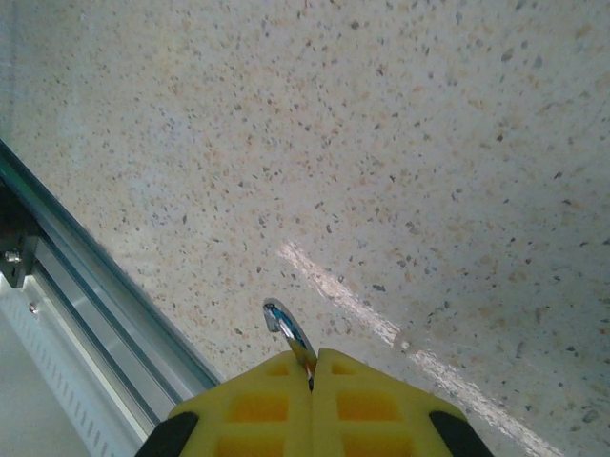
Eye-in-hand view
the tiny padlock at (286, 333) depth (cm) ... 8.6
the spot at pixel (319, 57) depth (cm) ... 16.6
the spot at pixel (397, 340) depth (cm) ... 15.2
